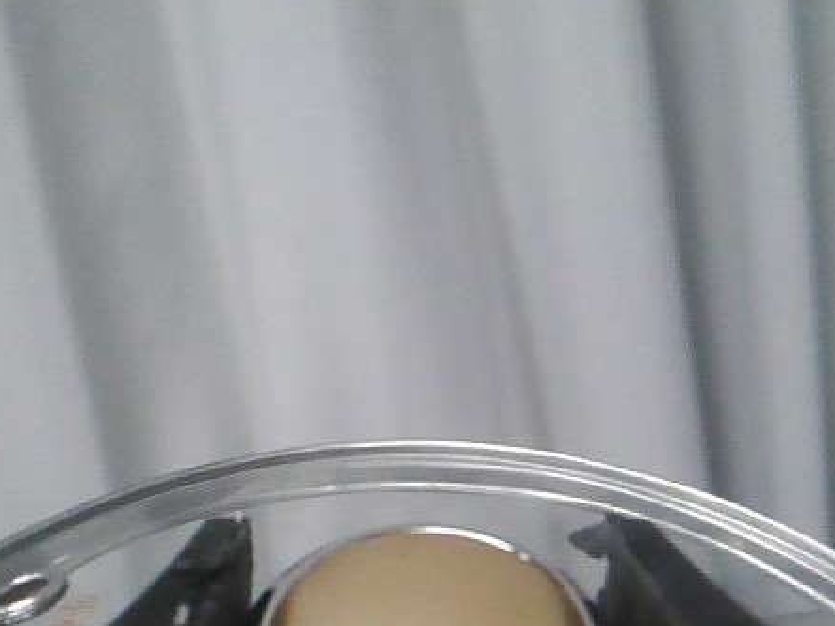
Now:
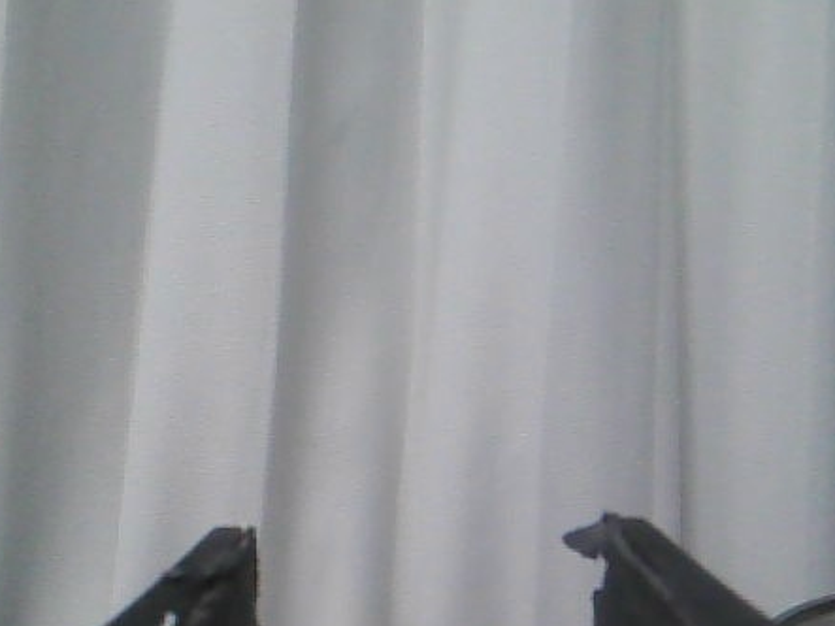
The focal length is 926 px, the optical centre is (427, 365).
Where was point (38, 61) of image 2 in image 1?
out of view
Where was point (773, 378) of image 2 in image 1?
[619, 375]
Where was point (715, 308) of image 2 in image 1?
[553, 315]
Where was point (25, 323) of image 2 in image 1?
out of view
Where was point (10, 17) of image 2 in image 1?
out of view
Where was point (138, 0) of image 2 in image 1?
out of view
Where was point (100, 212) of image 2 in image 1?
out of view
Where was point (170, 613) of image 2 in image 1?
on the gripper
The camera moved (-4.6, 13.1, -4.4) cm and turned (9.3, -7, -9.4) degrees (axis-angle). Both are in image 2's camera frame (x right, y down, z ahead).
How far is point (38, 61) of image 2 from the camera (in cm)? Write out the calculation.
In image 1: out of view, so can't triangulate
Depth ≈ 59.4 cm
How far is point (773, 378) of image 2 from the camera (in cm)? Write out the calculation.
In image 1: (619, 375)
Lens distortion: small
With the camera's turn undone = (619, 375) rotated by (-9.3, 7, 9.4) degrees = (728, 572)
Parallax in y = 572 − 378 = 194 px
Pixels from centre = 572 − 365 = 207 px
Depth = (focal length × move down − pixels from centre × move ahead) ÷ parallax = (926 × 13.1 − 207 × (-4.4)) ÷ 194 = (12130.6 − (-910.8)) ÷ 194 = 13041.4 ÷ 194 = 67.2 cm
